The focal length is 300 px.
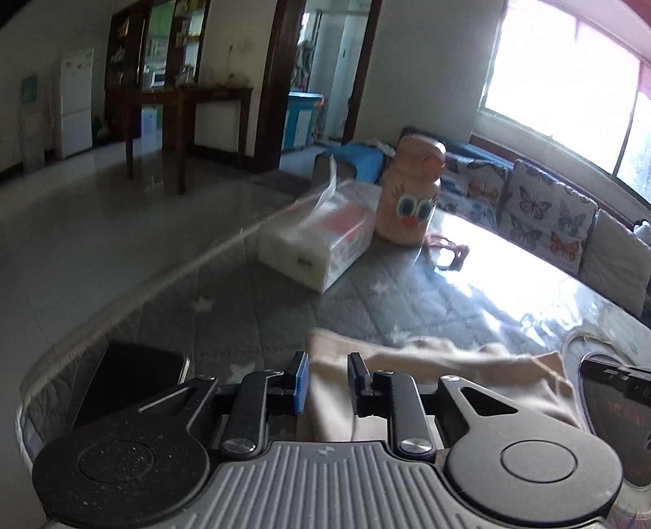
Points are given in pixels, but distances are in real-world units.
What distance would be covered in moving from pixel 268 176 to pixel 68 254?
1.760 meters

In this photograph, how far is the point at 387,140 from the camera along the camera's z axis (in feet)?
6.101

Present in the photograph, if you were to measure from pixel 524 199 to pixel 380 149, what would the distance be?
89.8 cm

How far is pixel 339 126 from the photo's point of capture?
3.616m

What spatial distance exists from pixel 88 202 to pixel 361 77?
2274 mm

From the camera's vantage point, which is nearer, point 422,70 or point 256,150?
point 422,70

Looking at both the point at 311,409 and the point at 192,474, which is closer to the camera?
the point at 192,474

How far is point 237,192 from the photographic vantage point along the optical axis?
2.160 metres

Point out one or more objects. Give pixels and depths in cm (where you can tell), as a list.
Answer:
- cream garment (440, 366)
- pink cartoon bottle (411, 195): 37.6 cm
- black phone (130, 378): 17.9 cm
- grey quilted table cover (252, 325): 25.9 cm
- tissue box (317, 243): 28.4 cm
- pink cloth (447, 248): 42.7 cm

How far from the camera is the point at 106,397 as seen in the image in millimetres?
161

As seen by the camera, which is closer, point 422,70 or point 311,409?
point 311,409

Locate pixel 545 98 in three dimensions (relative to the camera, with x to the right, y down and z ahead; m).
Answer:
(1.858, -1.602, 1.696)

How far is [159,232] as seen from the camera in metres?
1.595

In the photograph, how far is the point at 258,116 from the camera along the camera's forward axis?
7.295 ft

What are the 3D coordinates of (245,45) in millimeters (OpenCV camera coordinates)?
(-705, -2035, 1892)

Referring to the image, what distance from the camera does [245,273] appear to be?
0.314 meters

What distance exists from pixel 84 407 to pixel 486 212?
5.830 feet

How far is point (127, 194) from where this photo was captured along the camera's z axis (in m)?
1.935
